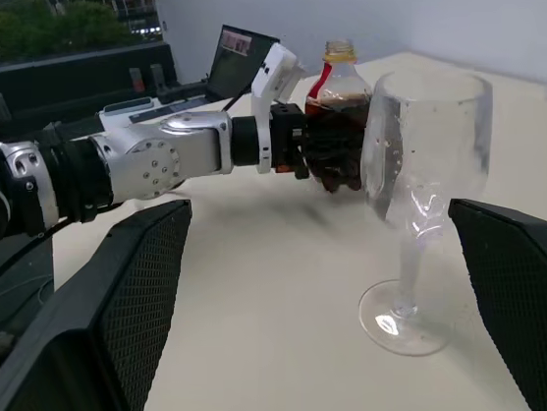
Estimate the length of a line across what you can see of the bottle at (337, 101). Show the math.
Physical span ≈ 14.9 cm
Edge pixels: (328, 189), (344, 41)
Span in pixels = √((344 - 328)² + (189 - 41)²) = 149 px
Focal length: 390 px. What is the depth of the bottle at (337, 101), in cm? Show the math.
Distance from the camera = focal length · physical span / span in pixels = 390 · 14.9 / 149 = 39.0 cm
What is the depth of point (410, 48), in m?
0.857
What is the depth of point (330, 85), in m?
0.364
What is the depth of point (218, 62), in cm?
103.0
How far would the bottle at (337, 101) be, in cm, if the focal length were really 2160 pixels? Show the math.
Distance from the camera = focal length · physical span / span in pixels = 2160 · 14.9 / 149 = 216.0 cm
